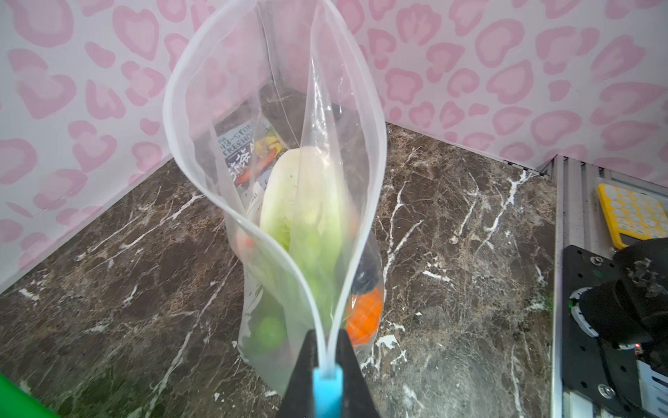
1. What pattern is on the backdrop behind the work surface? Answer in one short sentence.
It has pink heart-like blotches on a pale background.
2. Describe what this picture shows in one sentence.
A translucent bag containing a pale green vegetable and other colourful items sits open on a dark marbled surface, with a gripper at its near end and a pink-and-white patterned backdrop behind it.
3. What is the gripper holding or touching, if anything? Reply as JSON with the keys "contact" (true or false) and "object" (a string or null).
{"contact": true, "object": "light blue piece at the end of the translucent bag's opening"}
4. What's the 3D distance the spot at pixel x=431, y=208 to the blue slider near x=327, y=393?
Looks like 40.4 centimetres.
